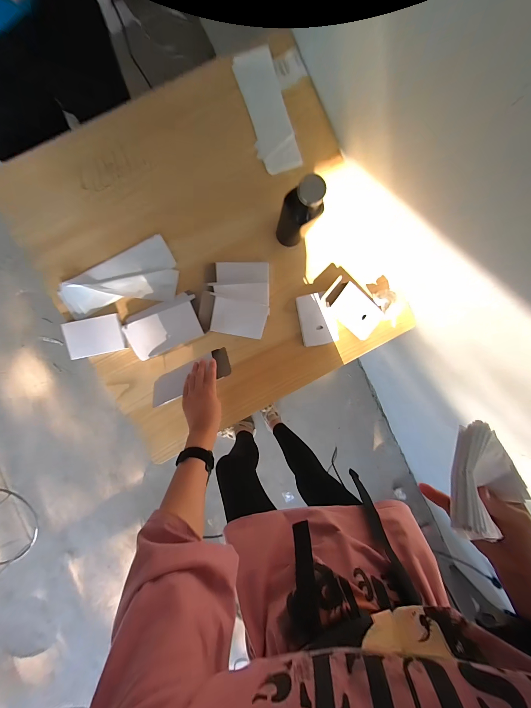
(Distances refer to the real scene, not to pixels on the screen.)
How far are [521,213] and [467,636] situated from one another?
0.57 meters

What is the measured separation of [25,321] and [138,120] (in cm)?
97.7

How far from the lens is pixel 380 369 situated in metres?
1.16

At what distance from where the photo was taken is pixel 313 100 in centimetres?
64.7

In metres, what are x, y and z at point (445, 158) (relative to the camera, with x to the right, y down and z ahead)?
(0.351, -0.381, 0.523)

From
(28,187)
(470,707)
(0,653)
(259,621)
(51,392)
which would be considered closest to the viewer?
(470,707)

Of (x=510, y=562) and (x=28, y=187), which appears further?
(x=28, y=187)

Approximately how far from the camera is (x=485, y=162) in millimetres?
476

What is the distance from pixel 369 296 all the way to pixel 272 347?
0.939 feet

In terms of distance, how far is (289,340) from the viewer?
0.71m

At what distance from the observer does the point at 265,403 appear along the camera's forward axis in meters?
0.74

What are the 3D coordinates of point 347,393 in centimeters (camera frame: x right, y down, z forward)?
(41.5, 20.1, 136.7)

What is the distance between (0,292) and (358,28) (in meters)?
1.46

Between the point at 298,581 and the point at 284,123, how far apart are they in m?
0.94

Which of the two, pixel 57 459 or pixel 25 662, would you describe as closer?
pixel 57 459

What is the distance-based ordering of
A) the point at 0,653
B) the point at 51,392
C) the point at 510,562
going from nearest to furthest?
the point at 510,562 < the point at 51,392 < the point at 0,653

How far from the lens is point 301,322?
692 mm

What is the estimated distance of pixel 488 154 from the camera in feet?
1.53

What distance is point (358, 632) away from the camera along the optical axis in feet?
1.09

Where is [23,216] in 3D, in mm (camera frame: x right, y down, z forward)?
(-527, -300, 586)

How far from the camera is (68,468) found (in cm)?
123.2

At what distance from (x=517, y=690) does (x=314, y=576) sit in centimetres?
28.5

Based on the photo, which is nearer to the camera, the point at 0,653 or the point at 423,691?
the point at 423,691
